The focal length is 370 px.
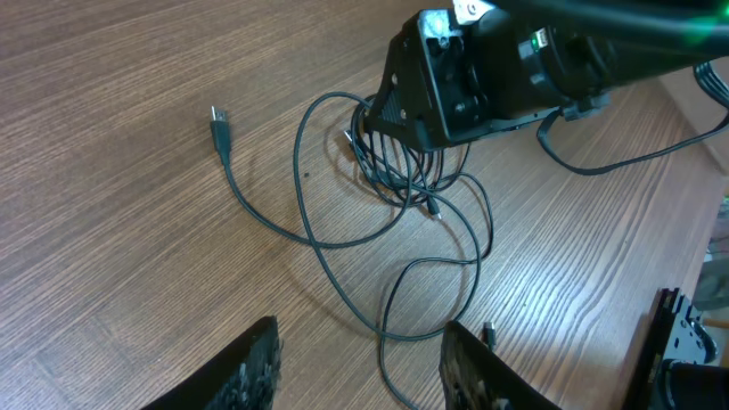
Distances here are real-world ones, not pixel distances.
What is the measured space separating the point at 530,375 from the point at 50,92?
1.649ft

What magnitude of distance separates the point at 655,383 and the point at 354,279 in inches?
15.67

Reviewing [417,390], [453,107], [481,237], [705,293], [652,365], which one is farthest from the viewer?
[705,293]

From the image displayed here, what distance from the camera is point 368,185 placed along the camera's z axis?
368 mm

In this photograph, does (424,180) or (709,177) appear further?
(709,177)

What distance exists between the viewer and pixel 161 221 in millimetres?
280

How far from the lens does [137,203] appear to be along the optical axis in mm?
276

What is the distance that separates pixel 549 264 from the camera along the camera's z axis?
0.449 metres

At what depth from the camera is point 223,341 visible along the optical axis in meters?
0.277

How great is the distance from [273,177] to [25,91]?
0.186m

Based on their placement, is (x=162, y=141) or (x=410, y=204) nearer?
(x=162, y=141)

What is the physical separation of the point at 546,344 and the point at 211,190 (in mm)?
387

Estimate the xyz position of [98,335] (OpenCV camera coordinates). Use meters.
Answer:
(-0.179, 0.087, 0.245)

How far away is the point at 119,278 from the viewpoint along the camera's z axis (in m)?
0.259

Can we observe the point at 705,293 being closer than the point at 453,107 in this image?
No

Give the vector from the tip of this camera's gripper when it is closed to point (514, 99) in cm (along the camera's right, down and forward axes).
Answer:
(7.2, -8.4, 7.9)

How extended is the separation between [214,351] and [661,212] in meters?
0.683

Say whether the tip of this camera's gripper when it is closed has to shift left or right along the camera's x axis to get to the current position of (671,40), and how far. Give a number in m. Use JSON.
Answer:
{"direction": "right", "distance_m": 0.099}

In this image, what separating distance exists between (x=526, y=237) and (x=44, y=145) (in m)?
0.470

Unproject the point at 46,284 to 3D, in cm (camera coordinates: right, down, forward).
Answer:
(-21.0, 5.2, 24.1)

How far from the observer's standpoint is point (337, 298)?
1.063ft

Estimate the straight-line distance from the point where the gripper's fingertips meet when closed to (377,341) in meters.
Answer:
0.250

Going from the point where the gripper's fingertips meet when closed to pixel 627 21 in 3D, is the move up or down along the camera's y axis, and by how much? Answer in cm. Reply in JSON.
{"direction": "up", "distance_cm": 9.4}

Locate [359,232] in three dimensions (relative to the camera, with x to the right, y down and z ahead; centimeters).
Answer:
(-0.5, 2.5, 35.0)

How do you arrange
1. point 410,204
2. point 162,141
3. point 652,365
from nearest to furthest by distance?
point 162,141
point 410,204
point 652,365

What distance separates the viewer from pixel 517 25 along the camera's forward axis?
15.9 cm

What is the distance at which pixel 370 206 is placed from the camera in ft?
1.191
